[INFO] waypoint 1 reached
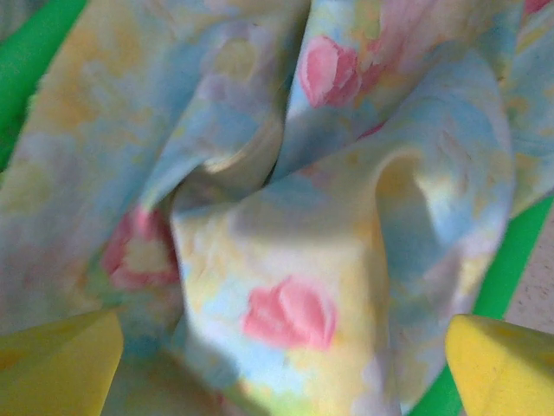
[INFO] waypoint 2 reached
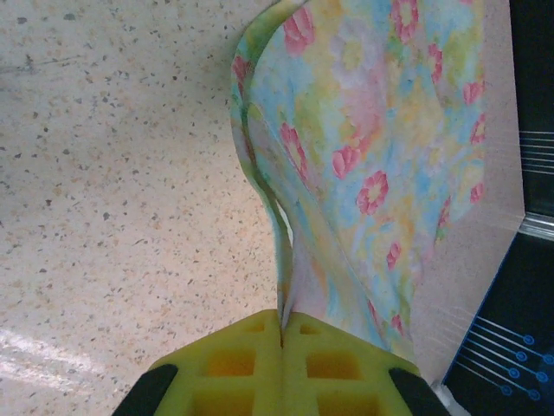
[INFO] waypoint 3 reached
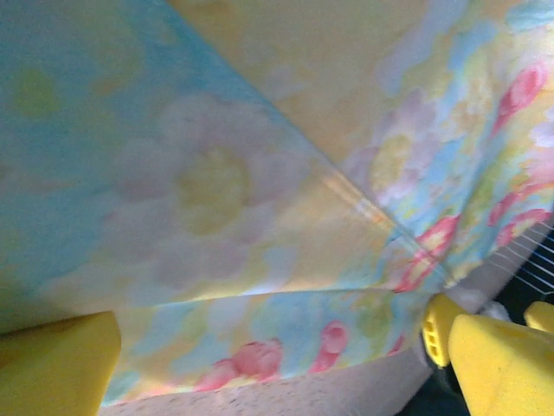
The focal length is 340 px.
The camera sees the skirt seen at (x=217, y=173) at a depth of 9.4 centimetres.
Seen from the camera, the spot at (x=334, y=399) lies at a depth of 29.9 centimetres.
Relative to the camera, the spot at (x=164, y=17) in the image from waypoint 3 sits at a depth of 6.6 centimetres.
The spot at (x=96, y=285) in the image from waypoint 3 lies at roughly 8.8 centimetres from the camera.
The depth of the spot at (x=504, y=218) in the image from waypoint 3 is 26.0 centimetres.
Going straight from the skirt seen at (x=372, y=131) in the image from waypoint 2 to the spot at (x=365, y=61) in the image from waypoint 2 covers 6.0 centimetres.
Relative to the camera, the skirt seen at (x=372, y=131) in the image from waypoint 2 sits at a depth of 30.0 centimetres.
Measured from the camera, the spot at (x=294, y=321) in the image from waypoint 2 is 8.3 centimetres away.
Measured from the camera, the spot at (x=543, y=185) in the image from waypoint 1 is 17.4 centimetres away.
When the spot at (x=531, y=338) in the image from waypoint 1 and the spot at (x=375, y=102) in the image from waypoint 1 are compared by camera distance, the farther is the spot at (x=375, y=102) in the image from waypoint 1.
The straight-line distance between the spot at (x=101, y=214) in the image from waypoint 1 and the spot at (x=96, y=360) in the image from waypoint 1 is 8.7 centimetres.
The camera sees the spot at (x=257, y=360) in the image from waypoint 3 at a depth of 13.5 centimetres.
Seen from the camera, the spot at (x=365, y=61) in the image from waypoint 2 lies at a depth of 27.2 centimetres.
